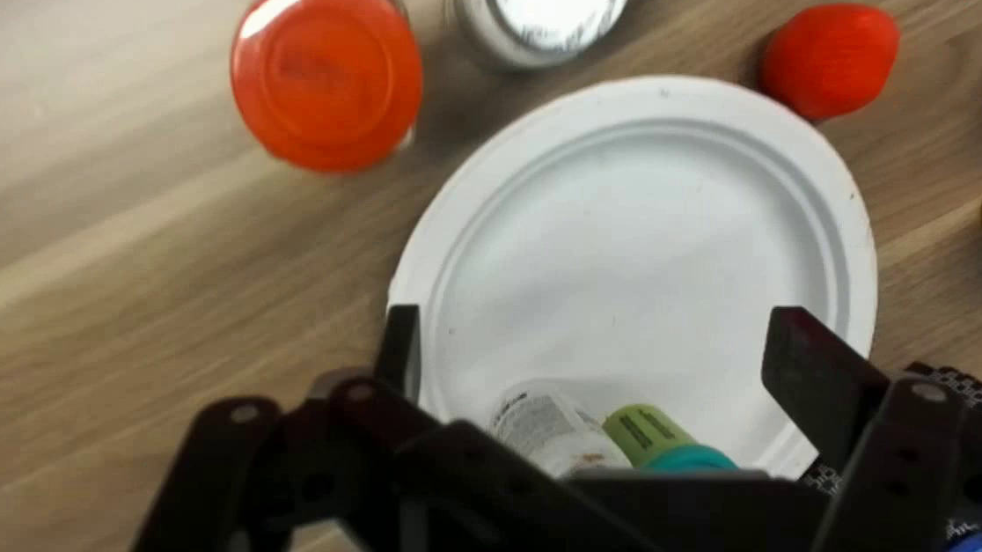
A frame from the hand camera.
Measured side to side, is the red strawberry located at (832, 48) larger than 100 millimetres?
nope

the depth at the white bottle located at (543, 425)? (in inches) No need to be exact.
approximately 10 inches

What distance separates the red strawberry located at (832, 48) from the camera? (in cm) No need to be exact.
approximately 24 centimetres

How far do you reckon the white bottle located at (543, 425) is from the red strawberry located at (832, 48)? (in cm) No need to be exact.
approximately 18 centimetres

